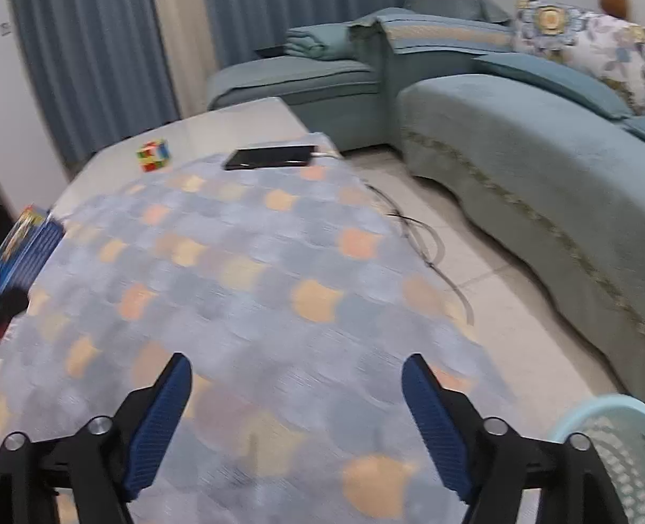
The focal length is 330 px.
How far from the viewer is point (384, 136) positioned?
1.41 meters

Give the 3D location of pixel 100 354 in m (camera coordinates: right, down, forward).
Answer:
(-0.233, 0.096, 0.278)

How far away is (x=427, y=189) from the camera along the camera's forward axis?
1.20m

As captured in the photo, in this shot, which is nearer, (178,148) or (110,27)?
(178,148)

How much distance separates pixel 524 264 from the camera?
0.85 meters

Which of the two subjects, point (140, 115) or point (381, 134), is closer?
point (381, 134)

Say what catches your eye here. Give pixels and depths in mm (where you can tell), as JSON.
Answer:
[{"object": "pale blue lattice basket", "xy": [629, 474]}, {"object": "card box", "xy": [18, 256]}, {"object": "teal sofa", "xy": [539, 171], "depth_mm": 640}, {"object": "phone", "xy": [271, 157], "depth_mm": 568}]

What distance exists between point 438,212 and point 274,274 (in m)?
0.88

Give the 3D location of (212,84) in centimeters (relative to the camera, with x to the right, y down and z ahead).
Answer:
(-51.2, -86.4, 134.8)

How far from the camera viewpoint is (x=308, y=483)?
0.602 ft

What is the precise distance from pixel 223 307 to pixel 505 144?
0.80 m

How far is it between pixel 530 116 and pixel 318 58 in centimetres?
105.1

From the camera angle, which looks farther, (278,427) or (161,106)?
(161,106)

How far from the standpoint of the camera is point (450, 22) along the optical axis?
3.258ft

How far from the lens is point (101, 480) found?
4.7cm

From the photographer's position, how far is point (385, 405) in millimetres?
223

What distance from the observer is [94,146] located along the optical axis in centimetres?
180.3

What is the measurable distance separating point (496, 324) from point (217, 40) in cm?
220.9
